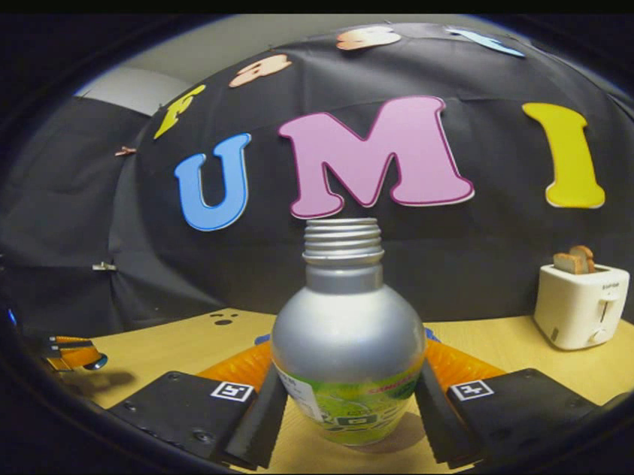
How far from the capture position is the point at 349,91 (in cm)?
43.5

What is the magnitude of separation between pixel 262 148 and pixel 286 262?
31.5 cm

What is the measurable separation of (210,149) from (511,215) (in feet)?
2.402

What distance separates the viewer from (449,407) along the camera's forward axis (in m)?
0.055

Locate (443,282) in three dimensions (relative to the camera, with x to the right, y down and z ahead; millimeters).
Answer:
(260, 104, 438)

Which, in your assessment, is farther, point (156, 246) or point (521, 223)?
point (156, 246)

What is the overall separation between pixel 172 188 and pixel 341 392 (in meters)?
0.740

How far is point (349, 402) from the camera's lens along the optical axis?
0.251 feet

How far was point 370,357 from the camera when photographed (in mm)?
74

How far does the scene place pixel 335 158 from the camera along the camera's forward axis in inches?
18.42

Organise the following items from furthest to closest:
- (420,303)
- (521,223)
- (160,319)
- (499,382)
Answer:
(160,319)
(420,303)
(521,223)
(499,382)

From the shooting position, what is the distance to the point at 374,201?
45.0 centimetres

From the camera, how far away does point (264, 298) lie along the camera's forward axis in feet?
2.024

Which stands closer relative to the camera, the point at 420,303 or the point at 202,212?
the point at 420,303

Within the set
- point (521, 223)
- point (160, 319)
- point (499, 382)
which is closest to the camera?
point (499, 382)

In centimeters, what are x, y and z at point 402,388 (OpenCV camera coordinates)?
(3.5, 7.5, 8.0)

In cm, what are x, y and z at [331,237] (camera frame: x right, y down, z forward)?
(0.5, 0.0, 8.8)

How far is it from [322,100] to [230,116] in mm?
265

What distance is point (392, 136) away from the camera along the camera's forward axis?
1.364 ft

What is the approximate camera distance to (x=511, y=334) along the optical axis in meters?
0.333

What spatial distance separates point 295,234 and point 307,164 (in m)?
0.176

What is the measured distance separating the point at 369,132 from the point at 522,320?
59.0 centimetres
